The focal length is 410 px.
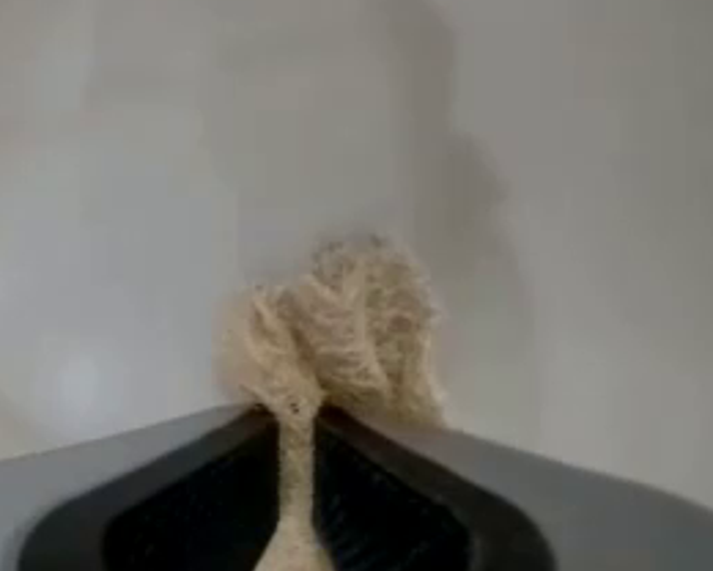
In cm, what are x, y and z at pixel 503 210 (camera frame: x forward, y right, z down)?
(10.5, 3.9, -1.9)

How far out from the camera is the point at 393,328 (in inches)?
4.79

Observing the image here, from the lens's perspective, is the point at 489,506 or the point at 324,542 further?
the point at 324,542

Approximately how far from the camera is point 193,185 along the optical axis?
4.02 inches

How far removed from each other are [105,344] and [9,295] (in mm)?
32

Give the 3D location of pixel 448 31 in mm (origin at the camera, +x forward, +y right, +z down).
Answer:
(96, 26, -66)

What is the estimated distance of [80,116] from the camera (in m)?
0.09

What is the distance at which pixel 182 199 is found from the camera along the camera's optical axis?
10.2 cm

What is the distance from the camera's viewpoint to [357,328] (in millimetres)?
118

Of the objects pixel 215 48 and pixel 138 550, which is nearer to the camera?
pixel 138 550

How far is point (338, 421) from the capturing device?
10.8 centimetres

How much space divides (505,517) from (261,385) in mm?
71

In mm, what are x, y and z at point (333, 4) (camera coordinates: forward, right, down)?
(93, -5, -74)

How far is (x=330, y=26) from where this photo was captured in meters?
0.10

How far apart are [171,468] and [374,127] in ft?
0.30

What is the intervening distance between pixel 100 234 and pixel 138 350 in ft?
0.11

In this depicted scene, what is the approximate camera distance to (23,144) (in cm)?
8.8

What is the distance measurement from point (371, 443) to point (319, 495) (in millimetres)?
30

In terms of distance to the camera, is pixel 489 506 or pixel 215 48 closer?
pixel 489 506

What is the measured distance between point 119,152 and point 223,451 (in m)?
0.08

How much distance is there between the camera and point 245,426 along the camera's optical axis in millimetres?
103
